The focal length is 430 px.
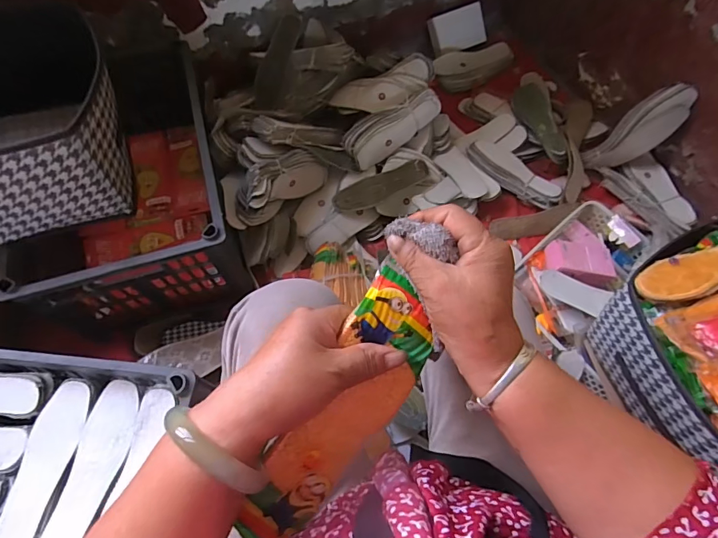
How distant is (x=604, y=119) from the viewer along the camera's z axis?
44.28 inches

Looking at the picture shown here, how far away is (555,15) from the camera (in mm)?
1152

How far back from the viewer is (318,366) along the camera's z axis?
0.261 m

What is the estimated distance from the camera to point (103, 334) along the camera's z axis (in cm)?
84.1

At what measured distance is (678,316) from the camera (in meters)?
0.572

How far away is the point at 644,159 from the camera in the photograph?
3.413 feet

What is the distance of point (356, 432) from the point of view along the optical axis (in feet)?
1.017

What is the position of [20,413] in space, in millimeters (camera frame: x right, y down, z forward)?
(-481, 206, 607)

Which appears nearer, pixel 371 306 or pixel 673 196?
pixel 371 306

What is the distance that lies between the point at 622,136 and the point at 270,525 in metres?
1.048

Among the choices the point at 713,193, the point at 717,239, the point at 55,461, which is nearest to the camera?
the point at 55,461

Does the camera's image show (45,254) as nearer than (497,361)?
No

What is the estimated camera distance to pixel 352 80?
104.9cm

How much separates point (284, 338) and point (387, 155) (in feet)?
2.513

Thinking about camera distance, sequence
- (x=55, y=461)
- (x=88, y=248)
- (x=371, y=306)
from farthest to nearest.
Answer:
(x=88, y=248)
(x=55, y=461)
(x=371, y=306)

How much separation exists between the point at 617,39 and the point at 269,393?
1.195 m

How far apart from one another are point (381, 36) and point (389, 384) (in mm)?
1122

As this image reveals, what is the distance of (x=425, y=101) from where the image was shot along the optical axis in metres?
0.957

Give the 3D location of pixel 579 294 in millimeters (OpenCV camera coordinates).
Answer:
(402, 46, 779)

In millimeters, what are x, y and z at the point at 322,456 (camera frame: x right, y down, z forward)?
(-26, 133, 303)

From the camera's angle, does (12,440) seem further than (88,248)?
No

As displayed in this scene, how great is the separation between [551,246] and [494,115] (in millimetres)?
449

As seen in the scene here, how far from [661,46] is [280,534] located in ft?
3.853
